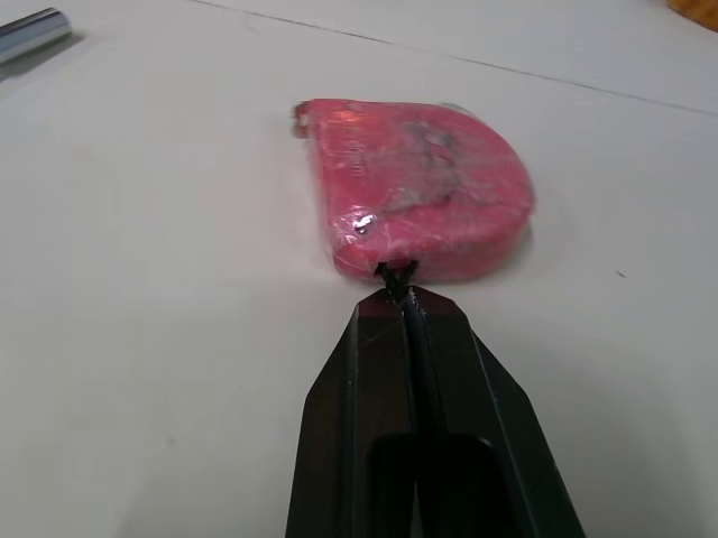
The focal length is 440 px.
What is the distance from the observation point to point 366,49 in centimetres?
20.1

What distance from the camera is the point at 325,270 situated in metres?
0.11

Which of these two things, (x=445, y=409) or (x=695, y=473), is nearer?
(x=445, y=409)

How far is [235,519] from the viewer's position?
0.240 ft

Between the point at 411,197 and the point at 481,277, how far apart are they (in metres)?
0.03

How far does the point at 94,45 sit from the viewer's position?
0.551 ft

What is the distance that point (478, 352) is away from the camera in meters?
0.07

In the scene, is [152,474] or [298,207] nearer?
[152,474]

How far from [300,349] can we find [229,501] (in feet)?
0.10

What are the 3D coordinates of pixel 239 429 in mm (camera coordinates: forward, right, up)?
(82, -23, -31)

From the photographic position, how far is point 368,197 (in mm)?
104

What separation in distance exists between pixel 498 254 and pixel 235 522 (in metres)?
0.08

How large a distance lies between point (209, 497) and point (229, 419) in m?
0.01

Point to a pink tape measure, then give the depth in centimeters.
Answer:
[422,184], 10.8 centimeters

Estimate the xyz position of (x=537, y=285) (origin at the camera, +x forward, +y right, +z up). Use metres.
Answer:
(0.114, 0.046, -0.005)

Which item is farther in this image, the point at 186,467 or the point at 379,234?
the point at 379,234

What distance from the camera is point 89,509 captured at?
71 millimetres

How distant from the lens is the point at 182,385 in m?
0.09
